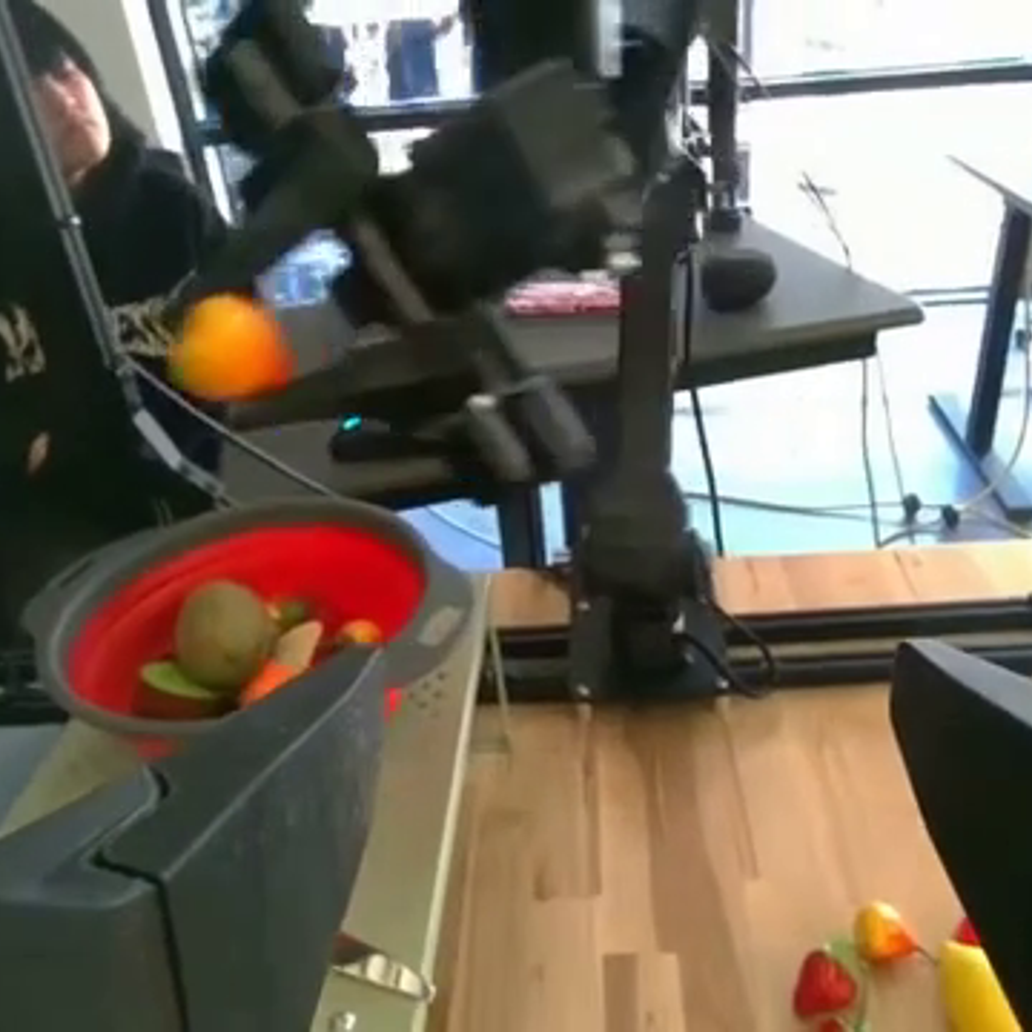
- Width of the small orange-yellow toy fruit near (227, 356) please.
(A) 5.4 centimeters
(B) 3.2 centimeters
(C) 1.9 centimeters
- B
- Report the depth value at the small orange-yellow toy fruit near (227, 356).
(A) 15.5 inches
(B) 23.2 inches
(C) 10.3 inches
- C
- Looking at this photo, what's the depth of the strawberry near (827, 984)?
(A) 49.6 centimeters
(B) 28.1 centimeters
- A
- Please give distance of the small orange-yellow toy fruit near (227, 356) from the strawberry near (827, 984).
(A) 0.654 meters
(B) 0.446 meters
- B
